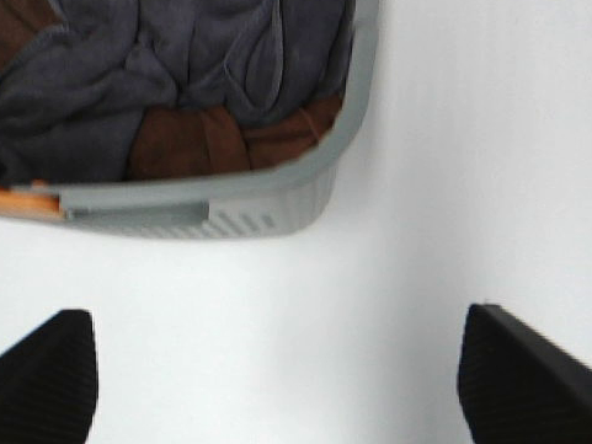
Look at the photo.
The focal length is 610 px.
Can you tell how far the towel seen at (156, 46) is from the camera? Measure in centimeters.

40.5 centimeters

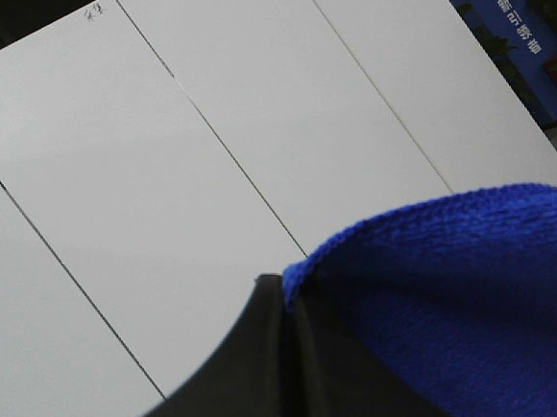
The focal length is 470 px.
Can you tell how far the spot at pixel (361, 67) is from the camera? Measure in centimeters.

112.2 centimeters

